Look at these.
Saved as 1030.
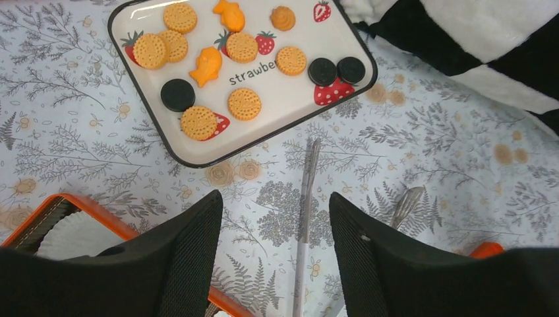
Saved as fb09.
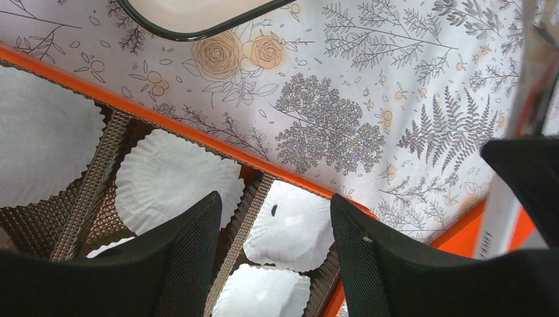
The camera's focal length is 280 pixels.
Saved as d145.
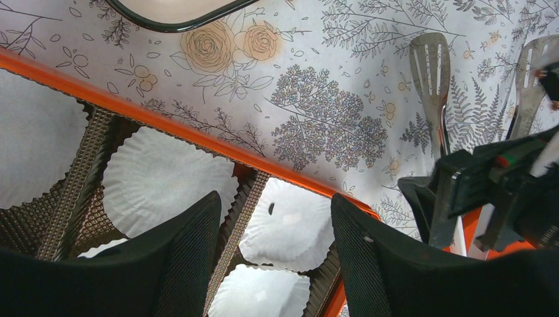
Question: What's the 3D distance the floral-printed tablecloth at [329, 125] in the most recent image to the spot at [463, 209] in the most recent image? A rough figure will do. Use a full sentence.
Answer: The distance from the floral-printed tablecloth at [329, 125] in the most recent image to the spot at [463, 209] in the most recent image is 0.12 m.

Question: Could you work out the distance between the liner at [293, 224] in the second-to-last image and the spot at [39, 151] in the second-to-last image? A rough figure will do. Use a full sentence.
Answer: From the liner at [293, 224] in the second-to-last image to the spot at [39, 151] in the second-to-last image it is 0.21 m.

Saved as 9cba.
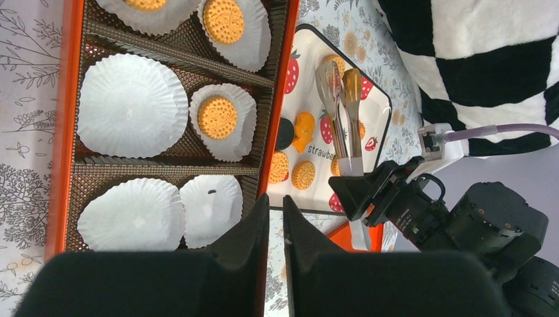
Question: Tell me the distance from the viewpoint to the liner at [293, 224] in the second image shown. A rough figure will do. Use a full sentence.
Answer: The liner at [293, 224] in the second image shown appears at a camera distance of 0.28 m.

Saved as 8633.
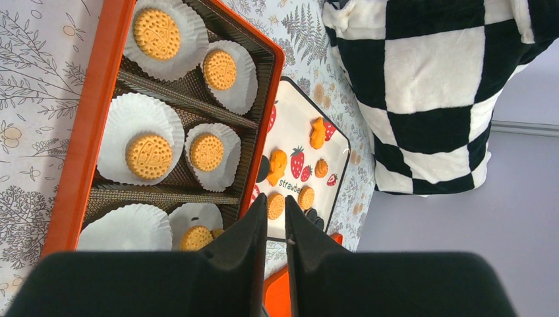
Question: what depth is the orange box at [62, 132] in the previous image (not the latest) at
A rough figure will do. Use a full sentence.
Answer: The distance between the lens and the orange box at [62, 132] in the previous image (not the latest) is 0.20 m.

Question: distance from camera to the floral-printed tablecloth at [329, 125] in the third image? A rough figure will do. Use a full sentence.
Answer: The floral-printed tablecloth at [329, 125] in the third image sits 0.26 m from the camera.

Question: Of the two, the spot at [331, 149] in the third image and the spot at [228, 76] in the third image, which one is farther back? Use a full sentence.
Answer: For the spot at [331, 149] in the third image versus the spot at [228, 76] in the third image, the deeper object is the spot at [331, 149] in the third image.

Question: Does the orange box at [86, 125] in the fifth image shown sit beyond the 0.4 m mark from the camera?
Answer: no

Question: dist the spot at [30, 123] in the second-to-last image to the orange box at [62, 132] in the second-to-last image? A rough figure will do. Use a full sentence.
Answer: Taking depth into account, the spot at [30, 123] in the second-to-last image and the orange box at [62, 132] in the second-to-last image are 0.05 m apart.

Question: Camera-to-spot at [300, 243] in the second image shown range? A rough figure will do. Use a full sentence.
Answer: The distance between the camera and the spot at [300, 243] in the second image shown comes out to 0.28 m.

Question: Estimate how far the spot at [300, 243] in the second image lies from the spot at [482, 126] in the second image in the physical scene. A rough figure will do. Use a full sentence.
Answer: The distance of the spot at [482, 126] in the second image from the spot at [300, 243] in the second image is about 0.27 m.

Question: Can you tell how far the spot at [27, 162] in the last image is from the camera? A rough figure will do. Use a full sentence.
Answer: By my estimate, the spot at [27, 162] in the last image is 0.24 m from the camera.

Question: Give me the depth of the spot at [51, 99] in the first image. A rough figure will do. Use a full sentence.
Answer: The distance between the lens and the spot at [51, 99] in the first image is 0.37 m.

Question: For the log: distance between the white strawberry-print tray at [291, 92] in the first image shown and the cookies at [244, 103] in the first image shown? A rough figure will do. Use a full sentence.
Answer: The distance from the white strawberry-print tray at [291, 92] in the first image shown to the cookies at [244, 103] in the first image shown is 0.08 m.

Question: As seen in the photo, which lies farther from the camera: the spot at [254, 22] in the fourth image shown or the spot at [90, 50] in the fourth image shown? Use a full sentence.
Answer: When the spot at [254, 22] in the fourth image shown and the spot at [90, 50] in the fourth image shown are compared by camera distance, the farther is the spot at [254, 22] in the fourth image shown.

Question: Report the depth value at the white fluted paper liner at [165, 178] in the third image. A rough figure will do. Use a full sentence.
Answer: Seen from the camera, the white fluted paper liner at [165, 178] in the third image lies at a depth of 0.21 m.

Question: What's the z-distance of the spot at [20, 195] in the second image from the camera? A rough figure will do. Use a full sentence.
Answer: By my estimate, the spot at [20, 195] in the second image is 0.19 m from the camera.

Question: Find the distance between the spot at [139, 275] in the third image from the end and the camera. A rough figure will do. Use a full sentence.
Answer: The estimated depth of the spot at [139, 275] in the third image from the end from the camera is 0.07 m.

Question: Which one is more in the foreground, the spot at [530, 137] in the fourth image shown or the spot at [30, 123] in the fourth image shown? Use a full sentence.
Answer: Of the spot at [530, 137] in the fourth image shown and the spot at [30, 123] in the fourth image shown, nearest the camera position is the spot at [30, 123] in the fourth image shown.

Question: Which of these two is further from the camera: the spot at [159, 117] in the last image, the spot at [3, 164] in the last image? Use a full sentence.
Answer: Given the spot at [159, 117] in the last image and the spot at [3, 164] in the last image, the farther one from the lens is the spot at [159, 117] in the last image.

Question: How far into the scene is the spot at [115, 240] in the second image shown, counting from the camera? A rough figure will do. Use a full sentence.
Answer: The range from the camera to the spot at [115, 240] in the second image shown is 0.22 m.

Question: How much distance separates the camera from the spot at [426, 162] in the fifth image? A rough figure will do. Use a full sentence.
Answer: The depth of the spot at [426, 162] in the fifth image is 0.71 m.

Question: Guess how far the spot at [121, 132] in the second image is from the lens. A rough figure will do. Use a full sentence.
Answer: Measured from the camera, the spot at [121, 132] in the second image is 0.18 m away.

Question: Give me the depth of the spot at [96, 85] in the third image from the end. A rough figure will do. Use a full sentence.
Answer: The estimated depth of the spot at [96, 85] in the third image from the end from the camera is 0.19 m.

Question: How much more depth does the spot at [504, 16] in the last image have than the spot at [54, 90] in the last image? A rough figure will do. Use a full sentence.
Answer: How much farther the spot at [504, 16] in the last image is than the spot at [54, 90] in the last image from the camera: 0.18 m.

